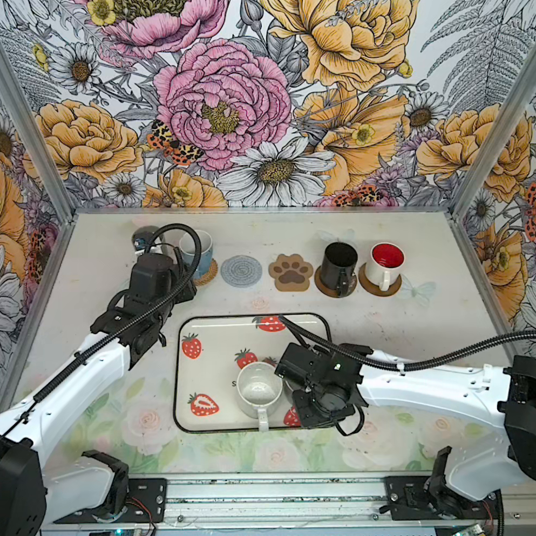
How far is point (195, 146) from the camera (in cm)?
111.9
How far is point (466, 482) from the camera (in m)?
0.606
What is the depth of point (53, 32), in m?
0.892
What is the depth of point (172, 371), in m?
0.915
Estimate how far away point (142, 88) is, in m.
0.993
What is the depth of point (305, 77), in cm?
98.0
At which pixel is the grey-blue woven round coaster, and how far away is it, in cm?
(238, 271), 109.4 cm
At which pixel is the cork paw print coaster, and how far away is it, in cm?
(290, 273), 109.8 cm
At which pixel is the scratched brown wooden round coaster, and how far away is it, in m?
(318, 275), 1.075 m
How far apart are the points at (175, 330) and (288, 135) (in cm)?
58.3
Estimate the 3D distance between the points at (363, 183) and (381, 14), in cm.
46.4
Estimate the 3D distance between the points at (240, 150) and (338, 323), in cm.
52.7
